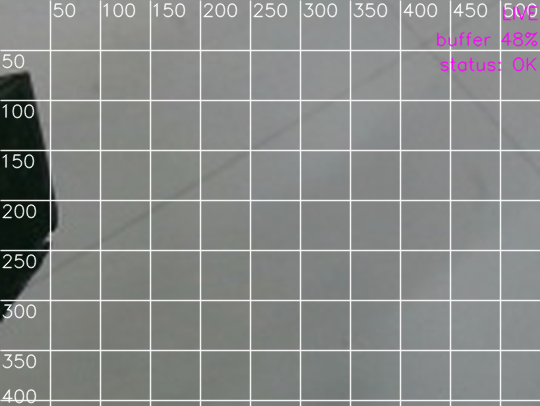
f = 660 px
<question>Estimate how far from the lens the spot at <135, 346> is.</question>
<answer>17.0 centimetres</answer>
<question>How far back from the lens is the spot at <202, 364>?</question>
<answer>16.9 centimetres</answer>
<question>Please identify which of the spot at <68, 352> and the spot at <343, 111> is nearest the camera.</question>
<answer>The spot at <68, 352></answer>
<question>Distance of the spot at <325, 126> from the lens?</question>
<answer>19.5 centimetres</answer>
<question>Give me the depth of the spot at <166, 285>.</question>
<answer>17.6 centimetres</answer>
